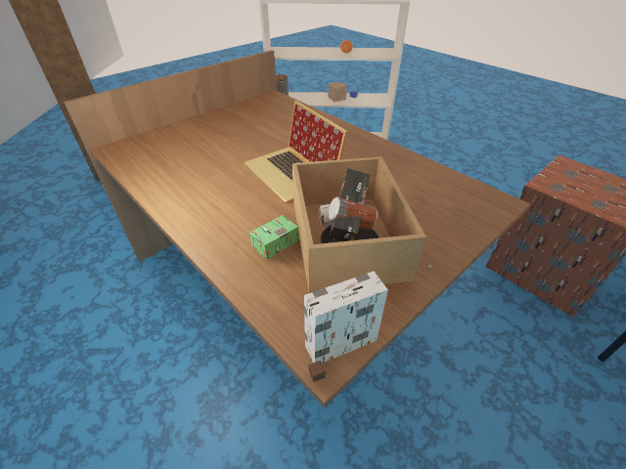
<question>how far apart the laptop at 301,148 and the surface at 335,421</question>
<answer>1.1 m.</answer>
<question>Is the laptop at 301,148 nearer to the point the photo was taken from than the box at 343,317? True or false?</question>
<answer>False.</answer>
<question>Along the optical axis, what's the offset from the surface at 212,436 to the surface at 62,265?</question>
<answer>0.7 m.</answer>
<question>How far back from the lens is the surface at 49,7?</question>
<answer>2.0 m.</answer>
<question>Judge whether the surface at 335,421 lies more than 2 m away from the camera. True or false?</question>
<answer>False.</answer>
